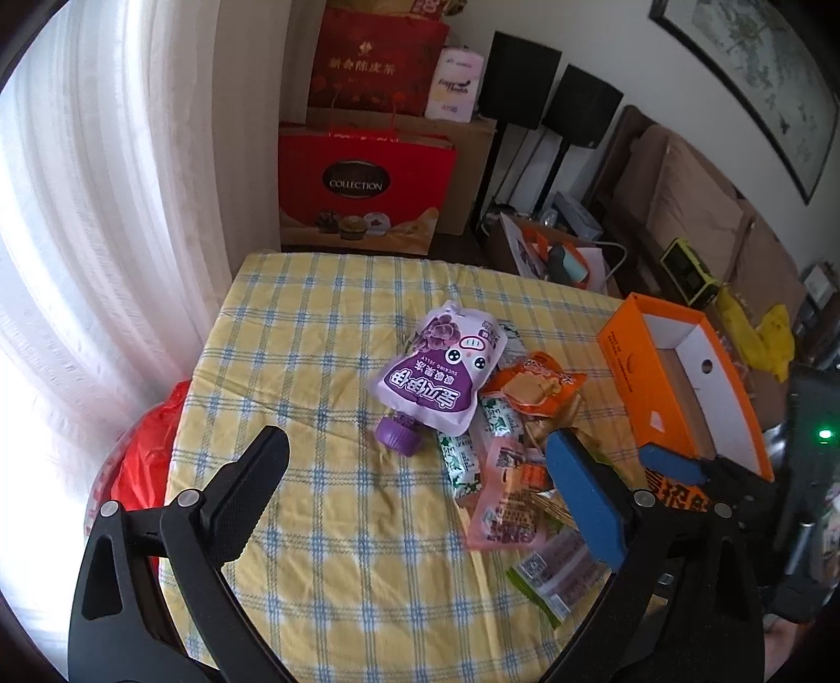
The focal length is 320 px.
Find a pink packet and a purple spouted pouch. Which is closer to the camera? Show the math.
Pink packet: at (505, 520), depth ≈ 18.3 cm
Purple spouted pouch: at (430, 385), depth ≈ 22.5 cm
Comparison: 18.3 < 22.5
Answer: pink packet
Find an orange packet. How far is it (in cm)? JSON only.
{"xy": [538, 387], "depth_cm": 21.8}
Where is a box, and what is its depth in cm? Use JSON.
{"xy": [681, 390], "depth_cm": 31.5}
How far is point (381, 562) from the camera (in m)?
0.17
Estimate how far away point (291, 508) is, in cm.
17.6
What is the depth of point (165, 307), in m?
0.27
